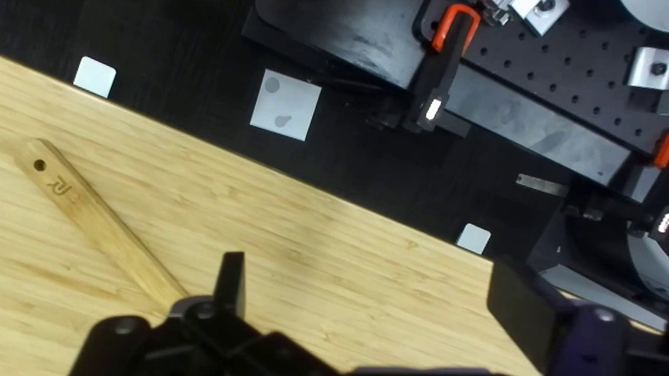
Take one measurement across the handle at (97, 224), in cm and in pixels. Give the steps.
Real size ~ 2.6 cm
Endpoints: (85, 236), (113, 211)
Size in the image = sqrt((113 - 85)**2 + (236 - 211)**2) = 38 px
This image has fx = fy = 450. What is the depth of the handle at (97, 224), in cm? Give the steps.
Distance from the camera = focal length * real size / size in the image = 450 * 2.6 / 38 = 30.8 cm
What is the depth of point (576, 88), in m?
0.416
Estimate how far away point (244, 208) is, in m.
0.326
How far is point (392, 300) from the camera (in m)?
0.358
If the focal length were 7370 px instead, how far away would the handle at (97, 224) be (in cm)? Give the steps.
Distance from the camera = focal length * real size / size in the image = 7370 * 2.6 / 38 = 504.3 cm
